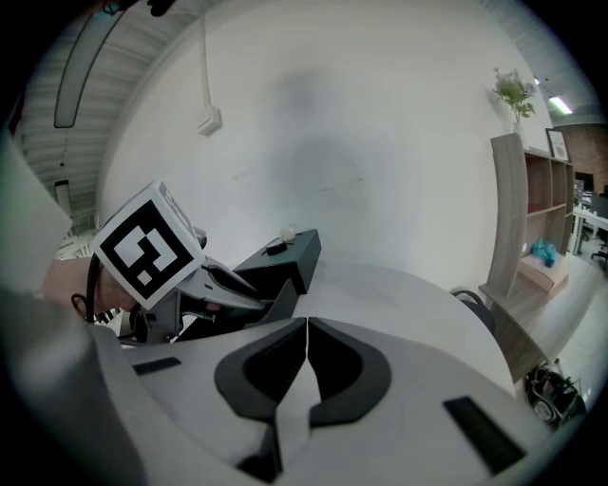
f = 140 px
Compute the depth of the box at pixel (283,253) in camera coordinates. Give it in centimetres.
28.7

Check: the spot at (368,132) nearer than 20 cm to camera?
no

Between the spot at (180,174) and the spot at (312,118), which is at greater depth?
spot at (180,174)

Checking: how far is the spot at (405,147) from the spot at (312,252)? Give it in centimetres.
40.3

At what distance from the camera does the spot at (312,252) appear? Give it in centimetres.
33.2

